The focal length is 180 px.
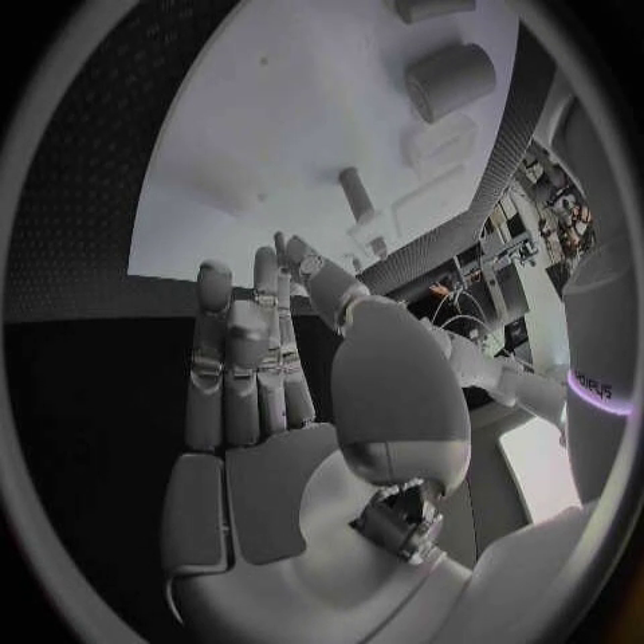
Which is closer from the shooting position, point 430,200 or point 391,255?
point 430,200

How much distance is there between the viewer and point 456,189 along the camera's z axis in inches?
7.79

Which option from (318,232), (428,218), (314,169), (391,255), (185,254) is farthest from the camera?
(391,255)

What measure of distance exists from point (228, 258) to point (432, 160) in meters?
0.24

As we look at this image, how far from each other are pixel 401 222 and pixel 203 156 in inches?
10.64

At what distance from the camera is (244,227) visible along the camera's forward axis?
15.3cm

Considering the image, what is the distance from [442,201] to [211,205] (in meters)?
0.31

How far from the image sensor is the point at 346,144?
11.2 cm

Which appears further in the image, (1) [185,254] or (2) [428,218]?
(2) [428,218]

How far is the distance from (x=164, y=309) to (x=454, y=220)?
0.57 metres

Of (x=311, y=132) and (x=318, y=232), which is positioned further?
(x=318, y=232)

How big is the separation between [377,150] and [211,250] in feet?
0.58

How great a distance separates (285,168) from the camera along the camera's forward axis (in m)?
0.11

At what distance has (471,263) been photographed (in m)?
0.97

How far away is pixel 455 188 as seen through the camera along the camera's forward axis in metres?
0.19

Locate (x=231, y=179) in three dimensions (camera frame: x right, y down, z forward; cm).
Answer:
(-6.0, -8.0, 10.3)

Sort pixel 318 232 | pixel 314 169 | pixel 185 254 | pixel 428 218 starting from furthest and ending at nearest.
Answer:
pixel 428 218
pixel 318 232
pixel 185 254
pixel 314 169

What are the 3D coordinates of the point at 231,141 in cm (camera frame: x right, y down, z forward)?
(-5.2, -8.7, 8.1)

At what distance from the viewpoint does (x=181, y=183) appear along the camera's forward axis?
8.6 cm

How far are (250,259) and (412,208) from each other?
233 millimetres

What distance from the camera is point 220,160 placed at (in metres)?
0.09

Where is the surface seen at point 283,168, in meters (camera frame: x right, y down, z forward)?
(-0.025, -0.090, 0.114)

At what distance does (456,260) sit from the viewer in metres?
1.00
